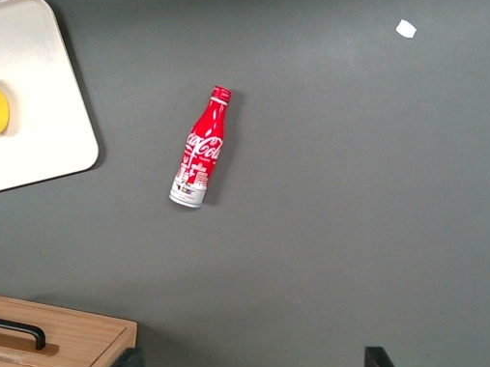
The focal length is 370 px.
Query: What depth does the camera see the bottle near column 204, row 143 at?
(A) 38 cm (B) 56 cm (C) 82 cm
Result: (B) 56 cm
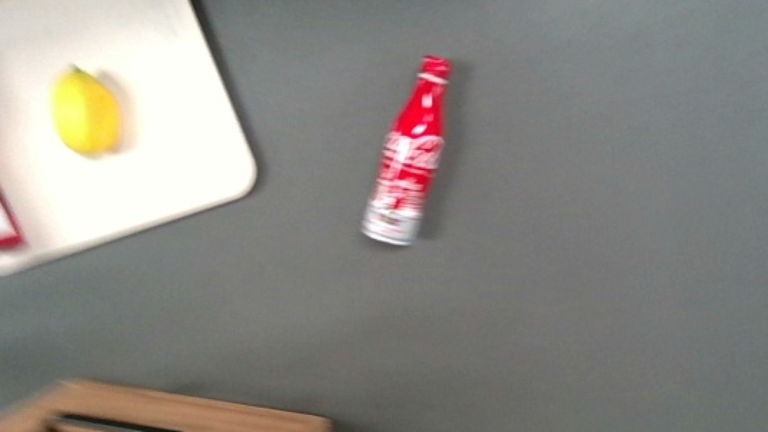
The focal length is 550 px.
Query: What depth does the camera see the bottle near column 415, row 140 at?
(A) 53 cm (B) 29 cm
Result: (A) 53 cm
